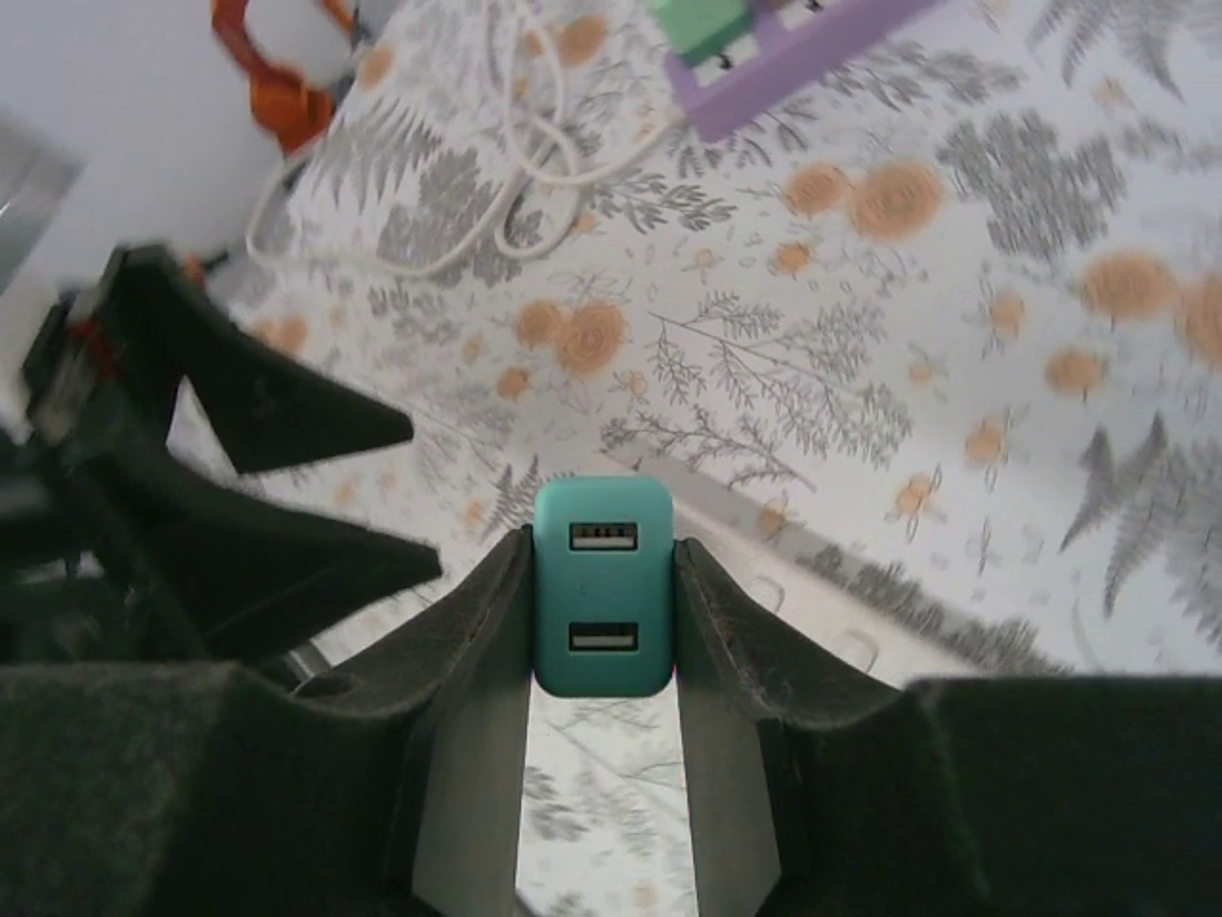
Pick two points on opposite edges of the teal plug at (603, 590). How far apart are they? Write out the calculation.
Actual size: about 3.7 cm
Endpoints: (603, 478), (603, 696)
Size in the image = 696 - 478 = 218 px
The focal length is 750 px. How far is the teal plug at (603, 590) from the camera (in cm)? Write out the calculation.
Depth = focal length * actual size / size in the image = 750 * 3.7 / 218 = 12.7 cm
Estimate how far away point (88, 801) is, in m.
0.03
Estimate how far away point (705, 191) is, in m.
0.41
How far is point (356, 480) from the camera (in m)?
0.50
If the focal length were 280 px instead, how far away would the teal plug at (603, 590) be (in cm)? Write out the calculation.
Depth = focal length * actual size / size in the image = 280 * 3.7 / 218 = 4.8 cm
